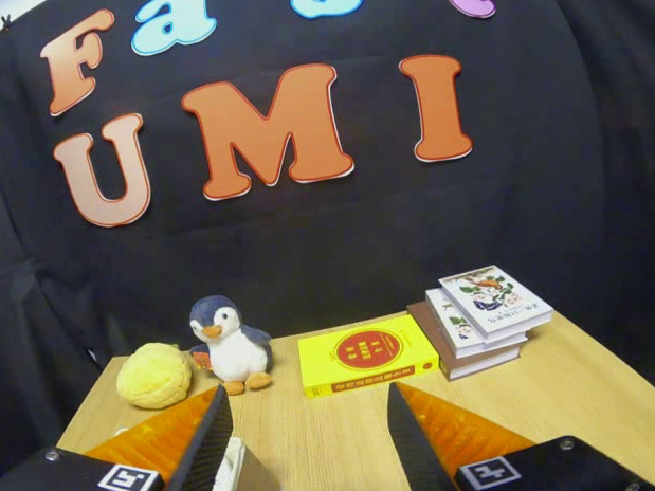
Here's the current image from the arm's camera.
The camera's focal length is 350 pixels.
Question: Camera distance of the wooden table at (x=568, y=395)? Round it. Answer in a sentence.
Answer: The photo places the wooden table at (x=568, y=395) at a depth of 44 cm.

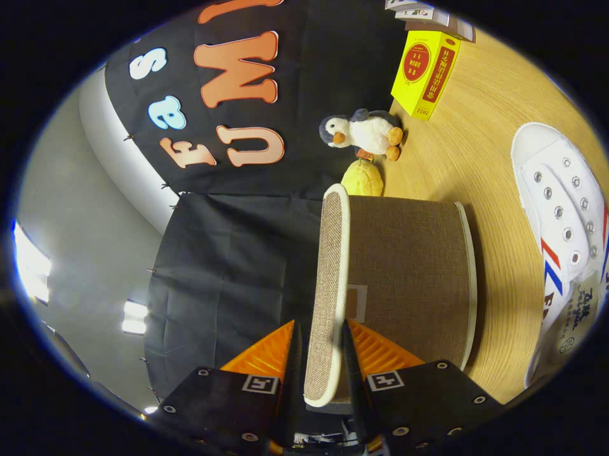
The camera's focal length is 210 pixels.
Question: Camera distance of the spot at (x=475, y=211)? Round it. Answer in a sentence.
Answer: The photo places the spot at (x=475, y=211) at a depth of 21 cm.

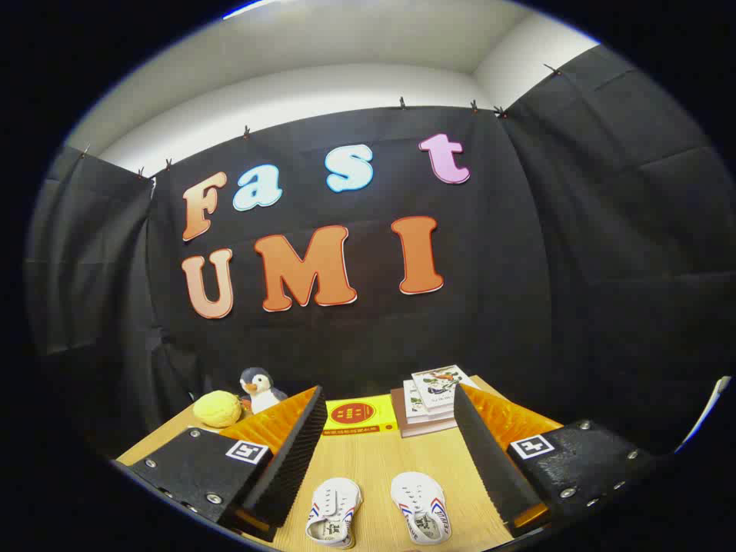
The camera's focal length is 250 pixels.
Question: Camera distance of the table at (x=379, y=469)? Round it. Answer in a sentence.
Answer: The photo places the table at (x=379, y=469) at a depth of 39 cm.

